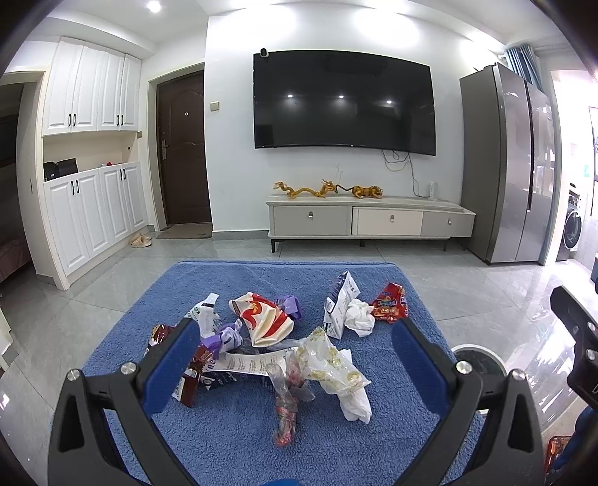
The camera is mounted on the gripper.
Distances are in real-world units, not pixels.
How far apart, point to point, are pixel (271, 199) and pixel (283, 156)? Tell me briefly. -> About 0.40 meters apart.
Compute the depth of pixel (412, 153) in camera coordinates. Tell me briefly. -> Depth: 1.66 meters.
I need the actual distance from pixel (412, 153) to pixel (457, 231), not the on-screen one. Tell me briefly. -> About 0.78 meters, straight-line.
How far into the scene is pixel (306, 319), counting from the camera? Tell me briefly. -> Depth: 0.37 meters.
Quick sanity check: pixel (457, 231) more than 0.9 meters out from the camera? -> yes
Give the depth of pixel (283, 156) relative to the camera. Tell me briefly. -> 1.75 meters, roughly.
